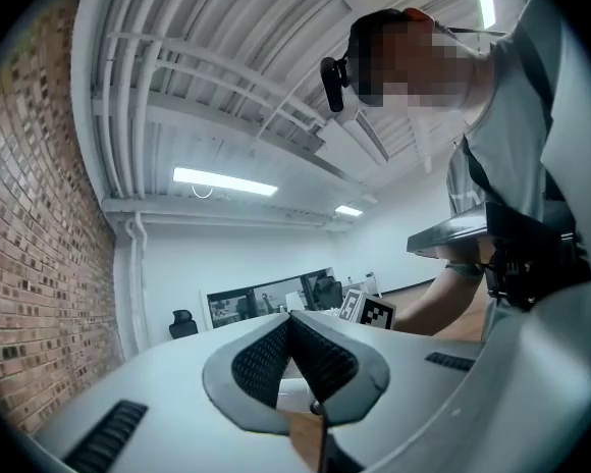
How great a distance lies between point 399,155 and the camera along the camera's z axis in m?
2.653

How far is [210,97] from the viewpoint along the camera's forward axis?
1.052 m

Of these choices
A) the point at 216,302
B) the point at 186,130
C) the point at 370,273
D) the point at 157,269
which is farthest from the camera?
the point at 370,273

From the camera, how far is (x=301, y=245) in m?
3.954

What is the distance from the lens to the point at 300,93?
1.243 m

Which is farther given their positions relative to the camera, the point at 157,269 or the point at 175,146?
the point at 157,269

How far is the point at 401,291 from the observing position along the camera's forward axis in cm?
355.1

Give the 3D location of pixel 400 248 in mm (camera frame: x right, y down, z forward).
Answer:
(2762, 324, 3588)

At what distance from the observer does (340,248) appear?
15.610ft

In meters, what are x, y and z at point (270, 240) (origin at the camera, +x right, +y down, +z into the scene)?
(-0.550, 0.079, 3.358)

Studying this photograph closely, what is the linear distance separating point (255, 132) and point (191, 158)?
0.918m

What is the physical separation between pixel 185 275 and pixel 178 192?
131.0cm

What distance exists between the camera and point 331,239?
16.473ft

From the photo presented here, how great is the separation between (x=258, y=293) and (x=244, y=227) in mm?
1334

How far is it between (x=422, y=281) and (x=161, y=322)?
5219mm

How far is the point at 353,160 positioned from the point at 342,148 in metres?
0.400

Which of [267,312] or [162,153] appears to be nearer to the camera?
[162,153]

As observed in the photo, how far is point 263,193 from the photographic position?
73.71 inches

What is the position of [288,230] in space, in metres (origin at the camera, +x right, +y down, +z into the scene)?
(-0.165, -0.140, 3.823)

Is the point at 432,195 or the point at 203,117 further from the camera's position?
the point at 432,195

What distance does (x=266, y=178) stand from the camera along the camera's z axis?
2.354 m

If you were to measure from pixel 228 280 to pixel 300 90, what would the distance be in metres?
2.855

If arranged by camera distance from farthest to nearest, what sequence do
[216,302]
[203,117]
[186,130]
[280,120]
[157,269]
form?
[216,302] → [157,269] → [280,120] → [186,130] → [203,117]
